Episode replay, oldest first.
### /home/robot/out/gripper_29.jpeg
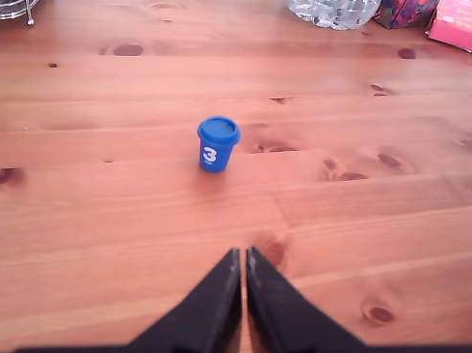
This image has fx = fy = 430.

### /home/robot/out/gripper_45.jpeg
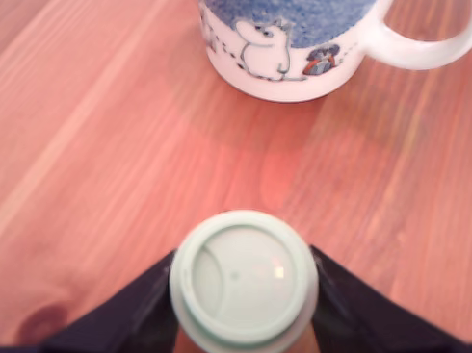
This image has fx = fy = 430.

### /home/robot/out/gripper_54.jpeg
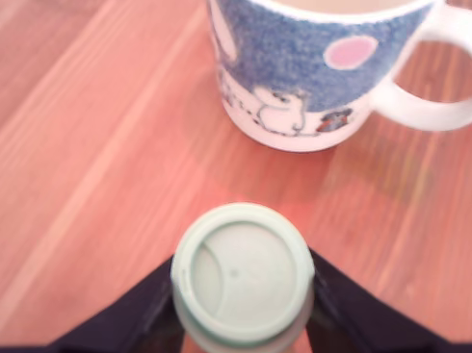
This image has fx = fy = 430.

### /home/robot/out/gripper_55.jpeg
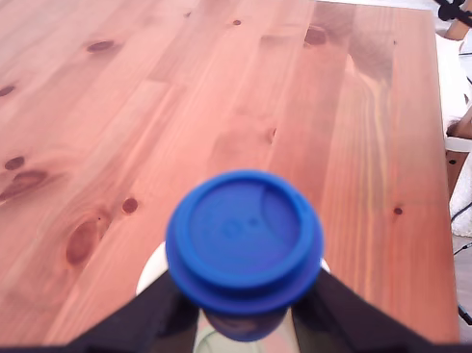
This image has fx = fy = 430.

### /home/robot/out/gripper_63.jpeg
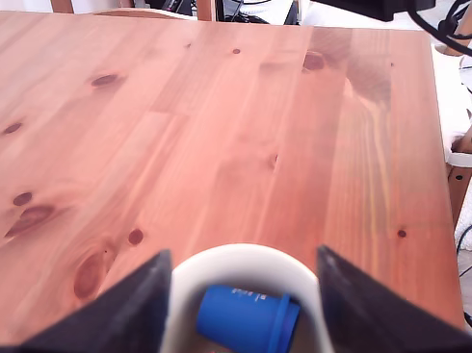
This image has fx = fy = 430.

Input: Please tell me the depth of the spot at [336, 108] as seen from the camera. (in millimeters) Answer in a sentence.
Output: The spot at [336, 108] has a depth from the camera of 414 millimetres.
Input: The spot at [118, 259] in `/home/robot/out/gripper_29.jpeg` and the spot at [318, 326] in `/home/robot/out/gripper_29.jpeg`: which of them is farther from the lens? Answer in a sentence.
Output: Of the spot at [118, 259] in `/home/robot/out/gripper_29.jpeg` and the spot at [318, 326] in `/home/robot/out/gripper_29.jpeg`, the camera is farther from the spot at [118, 259] in `/home/robot/out/gripper_29.jpeg`.
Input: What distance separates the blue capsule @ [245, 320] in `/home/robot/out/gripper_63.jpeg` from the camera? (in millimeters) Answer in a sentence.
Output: The blue capsule @ [245, 320] in `/home/robot/out/gripper_63.jpeg` is at a depth of 195 millimetres.
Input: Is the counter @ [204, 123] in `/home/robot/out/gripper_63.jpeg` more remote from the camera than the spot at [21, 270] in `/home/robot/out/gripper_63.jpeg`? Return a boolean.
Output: True
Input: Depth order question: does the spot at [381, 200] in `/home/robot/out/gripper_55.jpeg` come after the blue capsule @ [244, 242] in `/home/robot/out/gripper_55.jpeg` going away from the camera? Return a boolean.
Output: True
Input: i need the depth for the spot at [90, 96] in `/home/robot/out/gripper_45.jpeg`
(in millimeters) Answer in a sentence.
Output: Along the camera's viewing axis, the spot at [90, 96] in `/home/robot/out/gripper_45.jpeg` is 180 millimetres out.
